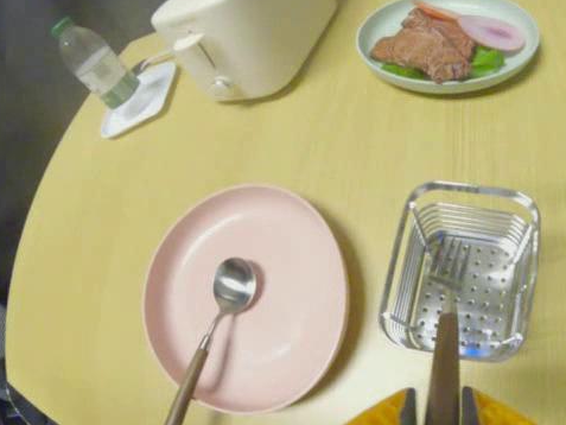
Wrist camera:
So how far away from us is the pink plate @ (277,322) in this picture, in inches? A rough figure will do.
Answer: Approx. 12 inches.
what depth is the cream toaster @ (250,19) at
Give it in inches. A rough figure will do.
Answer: Approx. 14 inches.
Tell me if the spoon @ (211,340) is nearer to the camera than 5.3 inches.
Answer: No.
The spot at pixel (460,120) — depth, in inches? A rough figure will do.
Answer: Approx. 13 inches.
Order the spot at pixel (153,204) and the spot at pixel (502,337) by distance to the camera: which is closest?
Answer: The spot at pixel (502,337).
